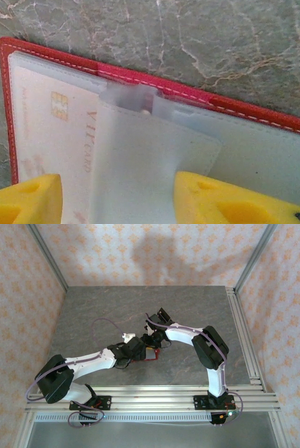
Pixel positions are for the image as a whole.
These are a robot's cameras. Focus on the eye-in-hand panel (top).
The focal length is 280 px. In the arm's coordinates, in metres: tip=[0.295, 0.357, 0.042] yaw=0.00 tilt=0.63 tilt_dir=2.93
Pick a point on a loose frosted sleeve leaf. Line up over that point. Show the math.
Loose frosted sleeve leaf: pixel (148, 182)
Where the gripper would land: (135, 166)
Error right in the picture ≈ 0.005 m
Error up in the picture ≈ -0.005 m
Picture right, in the arm's axes = (cos(yaw), sin(yaw)) = (cos(0.00), sin(0.00)) = (1.000, 0.000)
Picture up, in the arm's axes = (-sin(yaw), cos(yaw)) = (0.000, 1.000)
Move = error right × picture right + error up × picture up = 0.005 × (1.000, 0.000) + (-0.005) × (0.000, 1.000) = (0.005, -0.005) m
Target = tip + move = (0.295, 0.357) + (0.005, -0.005) = (0.300, 0.352) m
Length of the move = √(0.005² + (-0.005)²) = 0.007 m
Lined up to begin with (within 0.02 m)? 0.007 < 0.02, so yes
